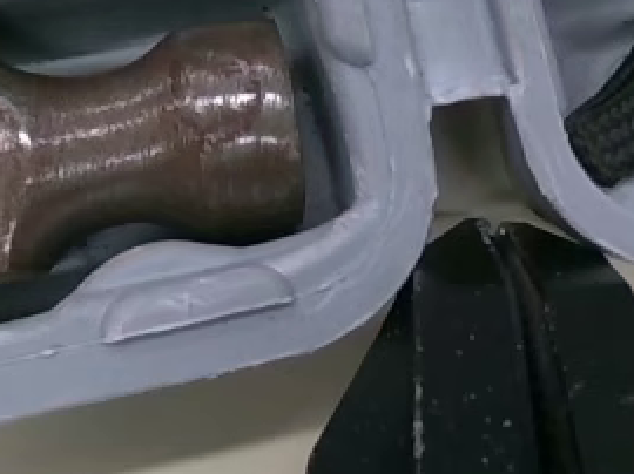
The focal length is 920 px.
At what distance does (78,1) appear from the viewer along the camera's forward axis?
3.55 inches

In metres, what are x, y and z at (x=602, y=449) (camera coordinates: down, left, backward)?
(0.015, -0.019, -0.062)

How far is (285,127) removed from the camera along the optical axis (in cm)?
8.3

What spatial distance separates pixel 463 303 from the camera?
7.7cm

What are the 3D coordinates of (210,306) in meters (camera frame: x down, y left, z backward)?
(0.006, 0.009, -0.079)

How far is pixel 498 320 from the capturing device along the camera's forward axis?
7.5cm

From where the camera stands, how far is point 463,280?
8.0cm

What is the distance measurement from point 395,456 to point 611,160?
0.123 feet

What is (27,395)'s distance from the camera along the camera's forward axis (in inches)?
3.07

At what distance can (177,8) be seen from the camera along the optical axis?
93mm

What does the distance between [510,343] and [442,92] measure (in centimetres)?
2.5

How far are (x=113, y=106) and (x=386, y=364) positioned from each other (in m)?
0.034

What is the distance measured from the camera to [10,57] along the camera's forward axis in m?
0.098

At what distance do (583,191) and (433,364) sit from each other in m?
0.023

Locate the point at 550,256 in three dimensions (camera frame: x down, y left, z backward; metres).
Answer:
(0.002, -0.021, -0.083)

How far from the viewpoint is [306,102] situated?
0.091m

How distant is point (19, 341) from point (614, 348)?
48mm
